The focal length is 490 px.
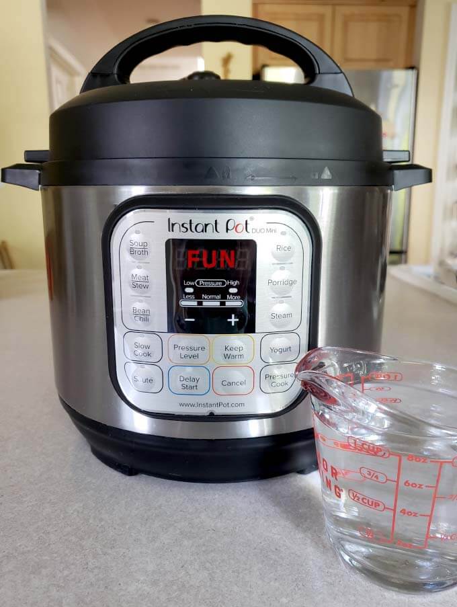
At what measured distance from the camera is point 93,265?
335 millimetres

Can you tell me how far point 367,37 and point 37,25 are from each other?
5.89 feet

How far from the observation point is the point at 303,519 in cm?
33

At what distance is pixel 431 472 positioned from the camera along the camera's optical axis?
26 cm

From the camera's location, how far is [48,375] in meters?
0.62

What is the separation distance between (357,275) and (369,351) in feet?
0.22

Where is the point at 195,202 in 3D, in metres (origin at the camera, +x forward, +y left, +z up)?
(0.30, 0.02, 0.06)

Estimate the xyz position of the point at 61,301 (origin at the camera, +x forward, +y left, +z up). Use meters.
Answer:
(0.37, 0.13, 0.00)

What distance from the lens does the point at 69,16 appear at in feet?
12.4

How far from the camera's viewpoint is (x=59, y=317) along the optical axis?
38 centimetres

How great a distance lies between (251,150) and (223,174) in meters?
0.02

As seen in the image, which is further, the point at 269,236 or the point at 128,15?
the point at 128,15

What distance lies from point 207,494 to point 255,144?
0.82 feet

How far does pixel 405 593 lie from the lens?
0.27m

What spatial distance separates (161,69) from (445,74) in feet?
12.6

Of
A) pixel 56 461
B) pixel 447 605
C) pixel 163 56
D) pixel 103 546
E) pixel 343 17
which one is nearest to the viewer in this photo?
pixel 447 605

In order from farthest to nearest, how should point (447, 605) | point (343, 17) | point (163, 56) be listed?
point (163, 56) → point (343, 17) → point (447, 605)

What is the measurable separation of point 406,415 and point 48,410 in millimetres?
399

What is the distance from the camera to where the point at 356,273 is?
13.7 inches

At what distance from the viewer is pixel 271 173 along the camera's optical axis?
0.30 meters

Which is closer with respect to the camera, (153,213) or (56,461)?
(153,213)

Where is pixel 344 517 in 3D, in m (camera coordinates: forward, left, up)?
(0.29, -0.07, -0.13)

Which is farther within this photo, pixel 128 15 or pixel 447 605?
pixel 128 15
